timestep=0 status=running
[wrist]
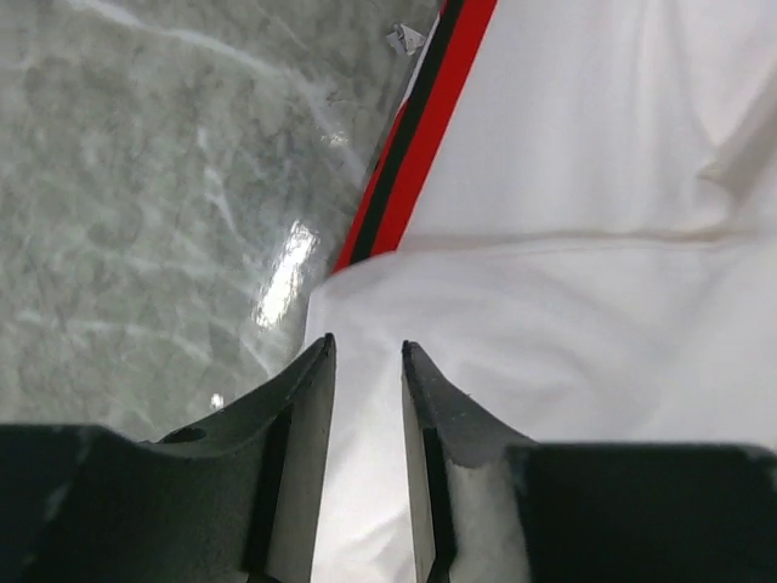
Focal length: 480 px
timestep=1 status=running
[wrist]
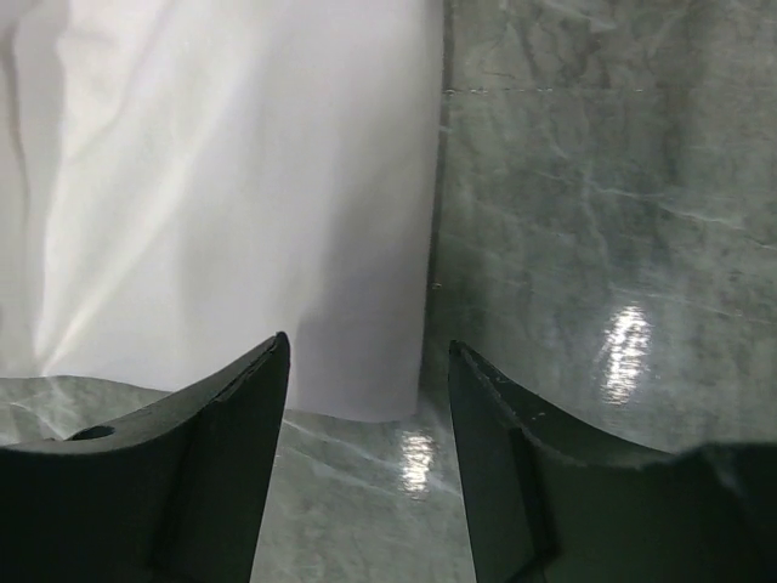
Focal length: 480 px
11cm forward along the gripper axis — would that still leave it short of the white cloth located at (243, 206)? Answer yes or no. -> no
